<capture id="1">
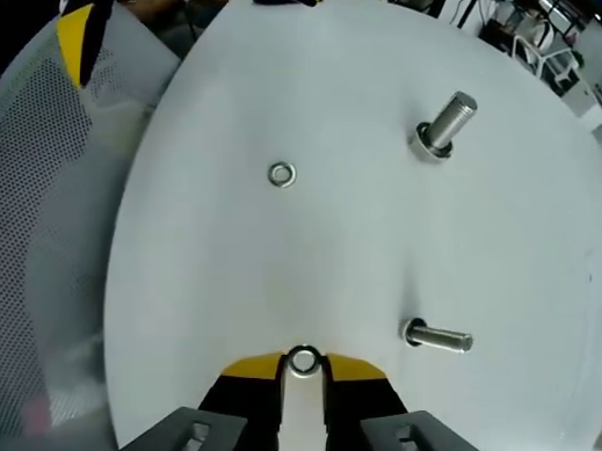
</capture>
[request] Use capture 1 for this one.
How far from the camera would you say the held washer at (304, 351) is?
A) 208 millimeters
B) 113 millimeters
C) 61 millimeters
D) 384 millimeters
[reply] B
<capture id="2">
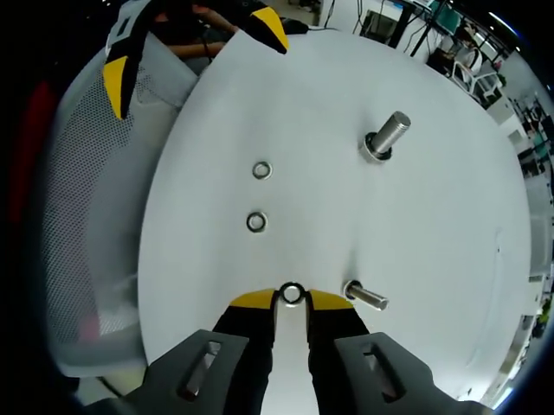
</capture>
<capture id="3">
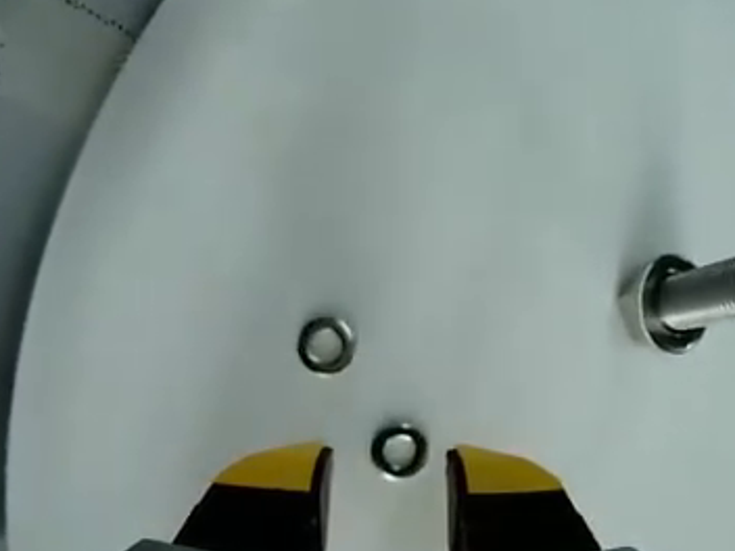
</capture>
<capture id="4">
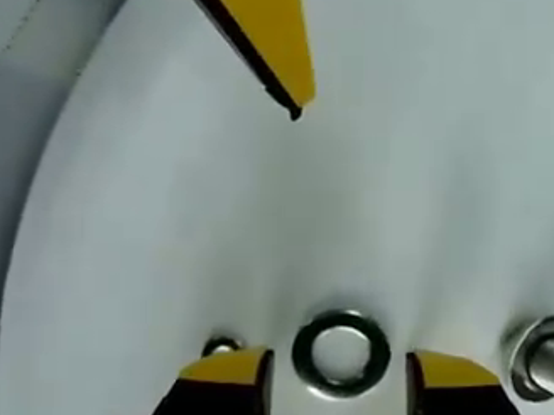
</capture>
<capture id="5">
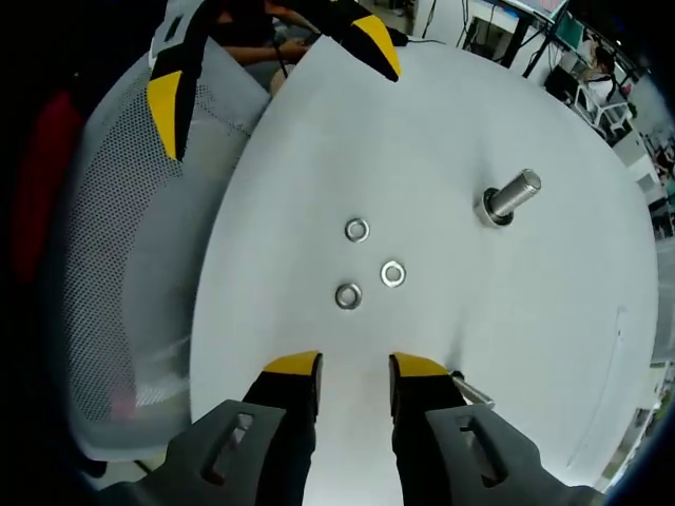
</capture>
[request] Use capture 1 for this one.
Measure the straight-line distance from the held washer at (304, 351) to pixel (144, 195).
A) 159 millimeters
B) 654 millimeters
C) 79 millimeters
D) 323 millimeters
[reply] A
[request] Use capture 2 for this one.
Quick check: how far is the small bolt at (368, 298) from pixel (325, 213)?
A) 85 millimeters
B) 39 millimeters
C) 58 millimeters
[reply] A
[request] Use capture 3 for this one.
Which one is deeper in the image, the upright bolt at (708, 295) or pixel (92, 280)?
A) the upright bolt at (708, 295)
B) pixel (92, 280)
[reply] B
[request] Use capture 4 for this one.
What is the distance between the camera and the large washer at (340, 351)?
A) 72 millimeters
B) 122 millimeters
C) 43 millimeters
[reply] B
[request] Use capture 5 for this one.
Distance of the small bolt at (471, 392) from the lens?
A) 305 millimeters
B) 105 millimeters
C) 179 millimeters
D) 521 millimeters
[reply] B
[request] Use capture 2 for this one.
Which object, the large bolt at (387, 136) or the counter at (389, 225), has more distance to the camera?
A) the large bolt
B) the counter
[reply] B
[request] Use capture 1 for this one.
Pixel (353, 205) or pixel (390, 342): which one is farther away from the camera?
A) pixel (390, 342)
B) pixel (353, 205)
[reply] B
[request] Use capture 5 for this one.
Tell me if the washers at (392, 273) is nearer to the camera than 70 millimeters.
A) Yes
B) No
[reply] B
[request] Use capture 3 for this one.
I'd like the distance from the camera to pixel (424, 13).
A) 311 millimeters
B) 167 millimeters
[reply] B
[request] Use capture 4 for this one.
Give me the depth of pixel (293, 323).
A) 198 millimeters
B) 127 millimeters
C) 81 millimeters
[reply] B
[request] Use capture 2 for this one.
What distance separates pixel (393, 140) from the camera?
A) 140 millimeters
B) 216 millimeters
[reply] A
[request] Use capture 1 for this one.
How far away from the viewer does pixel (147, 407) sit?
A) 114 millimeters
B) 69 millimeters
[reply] A
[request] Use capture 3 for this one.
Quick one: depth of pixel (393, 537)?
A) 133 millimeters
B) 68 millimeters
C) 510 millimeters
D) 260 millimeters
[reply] A
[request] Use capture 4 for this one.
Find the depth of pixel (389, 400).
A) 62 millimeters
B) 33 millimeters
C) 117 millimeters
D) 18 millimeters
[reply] C
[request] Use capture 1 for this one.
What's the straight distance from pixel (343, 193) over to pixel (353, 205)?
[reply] 11 millimeters
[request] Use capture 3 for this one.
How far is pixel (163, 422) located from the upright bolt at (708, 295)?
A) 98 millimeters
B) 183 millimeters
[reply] B
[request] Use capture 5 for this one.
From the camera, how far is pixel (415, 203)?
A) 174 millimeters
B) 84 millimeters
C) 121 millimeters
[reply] A
